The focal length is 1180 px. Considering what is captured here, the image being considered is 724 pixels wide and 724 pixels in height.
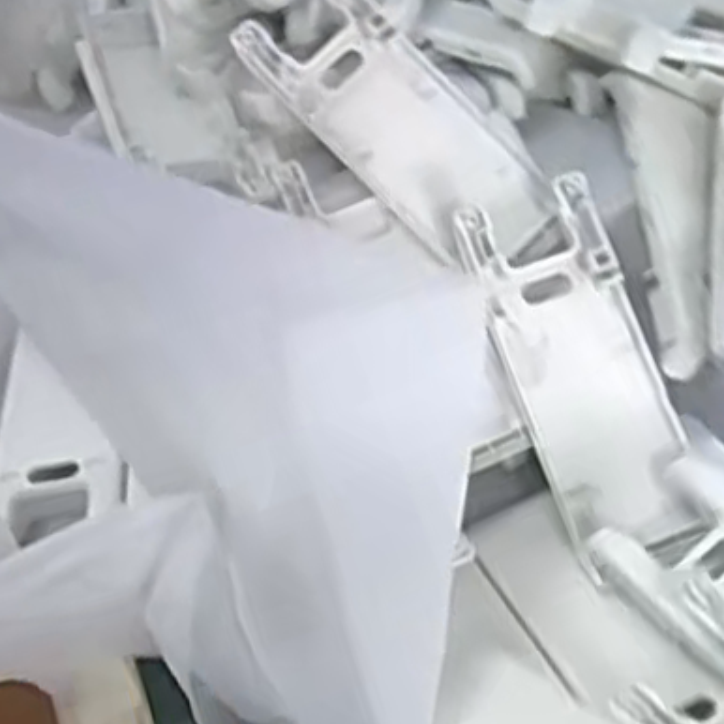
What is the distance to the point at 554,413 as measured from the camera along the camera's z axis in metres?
0.321

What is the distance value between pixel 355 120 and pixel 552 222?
6.4 centimetres

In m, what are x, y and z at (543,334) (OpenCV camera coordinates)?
(0.051, -0.008, 0.327)

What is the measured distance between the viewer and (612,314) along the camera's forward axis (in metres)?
0.324

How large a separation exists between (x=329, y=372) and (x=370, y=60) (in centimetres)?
11.4

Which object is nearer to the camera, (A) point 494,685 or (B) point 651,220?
(A) point 494,685

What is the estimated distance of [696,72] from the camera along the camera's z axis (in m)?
0.368

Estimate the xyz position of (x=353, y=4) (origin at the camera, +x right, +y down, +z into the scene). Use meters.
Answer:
(-0.003, -0.105, 0.340)

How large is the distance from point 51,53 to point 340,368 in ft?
0.774

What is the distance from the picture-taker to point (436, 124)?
1.115 ft

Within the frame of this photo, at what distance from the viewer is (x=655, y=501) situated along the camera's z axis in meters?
0.315

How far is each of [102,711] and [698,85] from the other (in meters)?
0.253

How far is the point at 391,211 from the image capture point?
13.55 inches

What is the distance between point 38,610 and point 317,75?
0.531 feet

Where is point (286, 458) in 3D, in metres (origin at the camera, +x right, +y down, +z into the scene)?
(-0.018, 0.023, 0.283)

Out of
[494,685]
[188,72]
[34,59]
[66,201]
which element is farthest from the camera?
[34,59]

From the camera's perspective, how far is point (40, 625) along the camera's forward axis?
0.295m

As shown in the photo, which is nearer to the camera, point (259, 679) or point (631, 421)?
point (259, 679)

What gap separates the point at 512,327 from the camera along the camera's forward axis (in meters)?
0.319

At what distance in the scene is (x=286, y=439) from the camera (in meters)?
0.282

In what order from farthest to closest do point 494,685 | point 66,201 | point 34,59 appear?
point 34,59 > point 66,201 > point 494,685

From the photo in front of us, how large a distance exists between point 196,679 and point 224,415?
63mm
